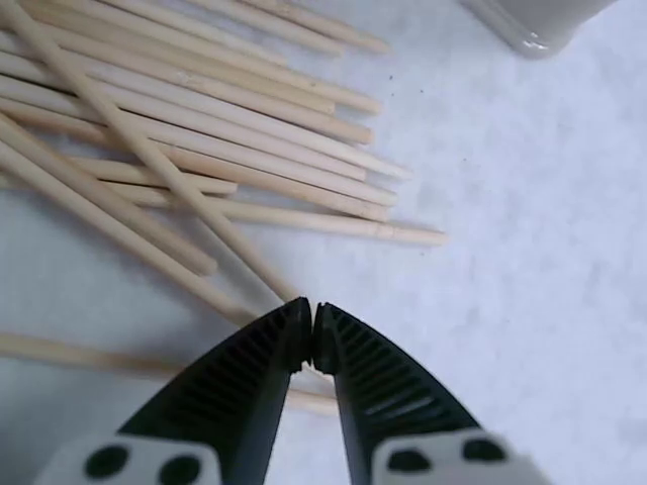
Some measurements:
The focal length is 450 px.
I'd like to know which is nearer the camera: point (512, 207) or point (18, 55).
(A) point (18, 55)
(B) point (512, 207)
A
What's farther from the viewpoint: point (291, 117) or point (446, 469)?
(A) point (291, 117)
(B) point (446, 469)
A
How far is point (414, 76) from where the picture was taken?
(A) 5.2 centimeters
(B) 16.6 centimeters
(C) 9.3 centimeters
B
